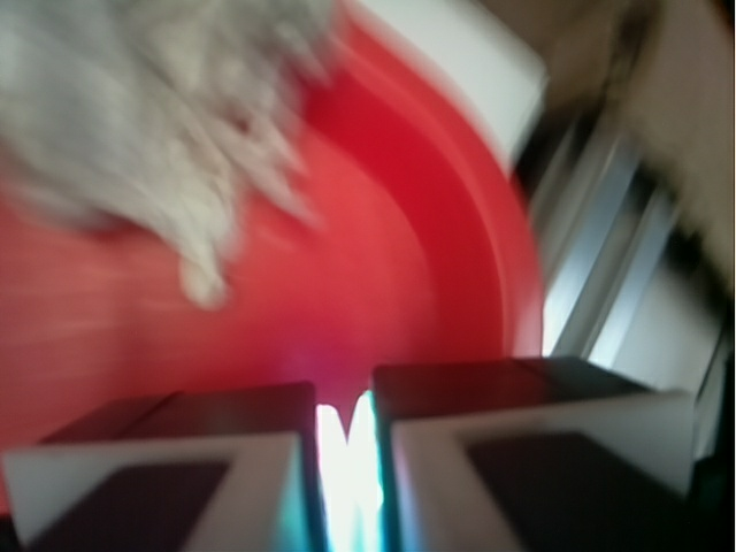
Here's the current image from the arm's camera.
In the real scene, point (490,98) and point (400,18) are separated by 36 millimeters, point to point.
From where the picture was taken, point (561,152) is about 119 millimeters away.
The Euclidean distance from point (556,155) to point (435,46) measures 51 millimeters.
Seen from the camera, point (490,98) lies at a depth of 114 millimeters.
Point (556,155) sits 119 millimeters from the camera.
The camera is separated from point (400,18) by 108 millimeters.
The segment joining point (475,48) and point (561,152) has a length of 43 millimeters.
